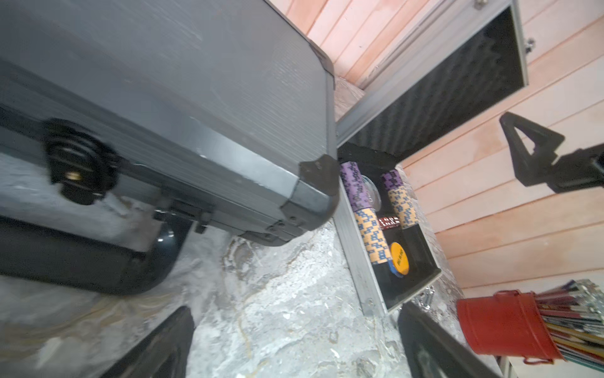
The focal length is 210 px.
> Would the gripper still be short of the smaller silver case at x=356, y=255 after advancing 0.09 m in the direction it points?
Yes.
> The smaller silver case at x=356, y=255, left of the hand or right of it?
Confirmed: right.
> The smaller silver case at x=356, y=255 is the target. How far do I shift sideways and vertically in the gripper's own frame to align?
It's 7.6 cm to the right and 10.0 cm down in the gripper's frame.
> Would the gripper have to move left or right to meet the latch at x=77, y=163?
I'd say left.
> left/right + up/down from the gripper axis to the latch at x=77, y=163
To center the latch at x=77, y=163 on the tool axis, the gripper moves 11.2 cm to the left and 5.2 cm up.
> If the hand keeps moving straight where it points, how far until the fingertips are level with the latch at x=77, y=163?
Roughly 4.1 cm.
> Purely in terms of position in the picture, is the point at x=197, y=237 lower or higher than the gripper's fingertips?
In the picture, the point at x=197, y=237 appears higher than the gripper's fingertips.
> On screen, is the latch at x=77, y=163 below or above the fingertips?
In the camera image, the latch at x=77, y=163 is above the fingertips.
